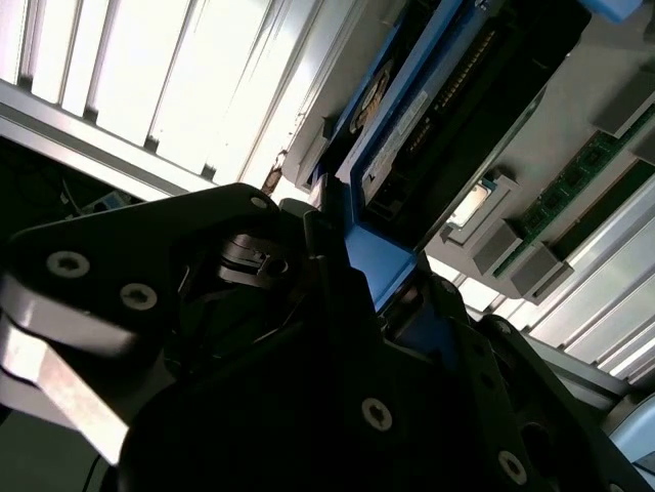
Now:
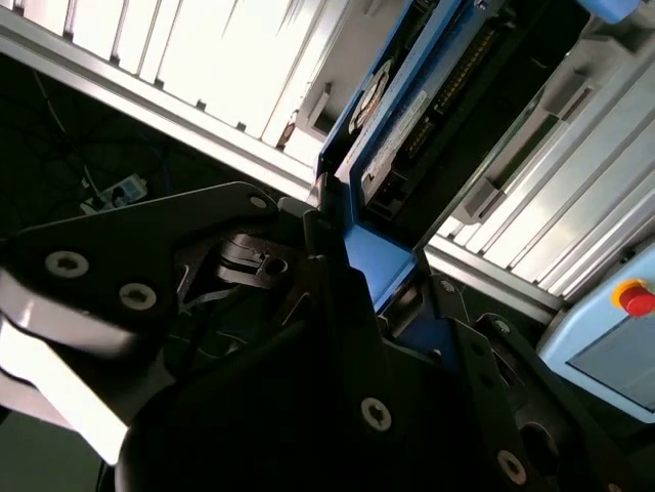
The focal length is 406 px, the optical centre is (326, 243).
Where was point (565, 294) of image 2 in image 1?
[631, 377]
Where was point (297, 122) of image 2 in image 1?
[284, 168]
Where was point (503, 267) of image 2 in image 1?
[554, 346]
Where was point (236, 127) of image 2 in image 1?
[201, 174]
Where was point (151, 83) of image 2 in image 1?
[80, 115]
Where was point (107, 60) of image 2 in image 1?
[14, 84]
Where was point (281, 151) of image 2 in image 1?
hidden
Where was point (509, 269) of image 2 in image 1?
[561, 348]
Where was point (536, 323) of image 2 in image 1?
[590, 407]
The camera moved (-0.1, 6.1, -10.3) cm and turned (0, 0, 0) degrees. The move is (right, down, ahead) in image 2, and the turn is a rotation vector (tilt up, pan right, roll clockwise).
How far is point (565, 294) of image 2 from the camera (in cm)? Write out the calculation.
In image 1: (631, 377)
Lens distortion: small
With the camera's turn undone = (631, 377) rotated by (0, 0, 0) degrees = (631, 377)
Shift in y = 377 - 294 = 83 px
Pixels from centre = 377 - 243 = 134 px
Depth = (focal length * move down - pixels from centre * move ahead) / shift = (406 * 6.1 - 134 * (-10.3)) / 83 = (2476.6 - (-1380.2)) / 83 = 3856.8 / 83 = 46.5 cm
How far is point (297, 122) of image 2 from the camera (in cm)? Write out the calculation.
In image 1: (284, 168)
Lens distortion: small
With the camera's turn undone = (284, 168) rotated by (0, 0, 0) degrees = (284, 168)
Shift in y = 168 - 122 = 46 px
Pixels from centre = 168 - 243 = -75 px
Depth = (focal length * move down - pixels from centre * move ahead) / shift = (406 * 6.1 - (-75) * (-10.3)) / 46 = (2476.6 - 772.5) / 46 = 1704.1 / 46 = 37.0 cm
